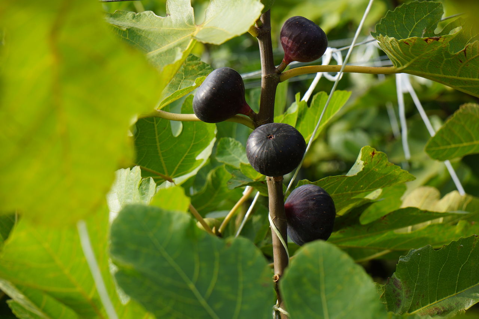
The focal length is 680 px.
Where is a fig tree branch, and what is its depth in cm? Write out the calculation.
Pixel: (336, 69)
Edge pixels: (279, 76), (399, 70)
Size in the image = sqrt((399 - 279)^2 + (76 - 70)^2) = 120 px
Physical size: about 9.9 cm
Depth = focal length * physical size / size in the image = 680 * 9.9 / 120 = 56.1 cm
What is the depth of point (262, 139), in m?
0.518
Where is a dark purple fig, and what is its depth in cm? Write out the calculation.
Pixel: (309, 214)
Edge pixels: (308, 242), (311, 184)
Size in the image = sqrt((311 - 308)^2 + (242 - 184)^2) = 58 px
Physical size: about 4.7 cm
Depth = focal length * physical size / size in the image = 680 * 4.7 / 58 = 55.1 cm
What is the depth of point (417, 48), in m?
0.554
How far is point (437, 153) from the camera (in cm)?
81.9
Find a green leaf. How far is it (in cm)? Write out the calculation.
Pixel: (362, 179)
Edge pixels: (297, 185), (398, 166)
Size in the image = sqrt((398 - 297)^2 + (185 - 166)^2) = 103 px
Physical size: about 9.1 cm
Depth = focal length * physical size / size in the image = 680 * 9.1 / 103 = 60.1 cm
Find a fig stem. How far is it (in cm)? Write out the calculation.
Pixel: (281, 228)
Edge pixels: (275, 177), (281, 318)
Size in the image = sqrt((281 - 275)^2 + (318 - 177)^2) = 141 px
Physical size: about 11.3 cm
Depth = focal length * physical size / size in the image = 680 * 11.3 / 141 = 54.5 cm
